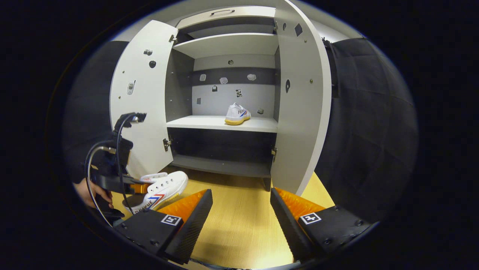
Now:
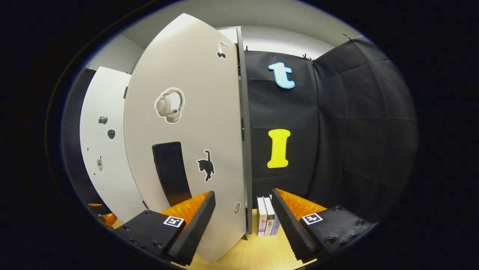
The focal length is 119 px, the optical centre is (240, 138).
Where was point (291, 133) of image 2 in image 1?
hidden
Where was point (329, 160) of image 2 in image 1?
[340, 123]
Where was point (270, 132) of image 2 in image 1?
hidden
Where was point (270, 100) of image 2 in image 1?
hidden
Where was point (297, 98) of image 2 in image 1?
hidden
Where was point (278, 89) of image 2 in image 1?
hidden
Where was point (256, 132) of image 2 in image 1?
hidden
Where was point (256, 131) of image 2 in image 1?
hidden
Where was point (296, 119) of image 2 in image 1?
hidden
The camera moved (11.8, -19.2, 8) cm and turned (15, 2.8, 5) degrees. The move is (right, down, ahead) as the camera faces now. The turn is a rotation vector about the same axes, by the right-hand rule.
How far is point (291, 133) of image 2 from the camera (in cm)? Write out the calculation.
Match in image 1: hidden, so can't triangulate
Depth ≈ 78.1 cm
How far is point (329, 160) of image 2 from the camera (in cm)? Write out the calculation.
Match in image 1: (340, 123)
Lens distortion: too large to triangulate
Depth ≈ 67.3 cm
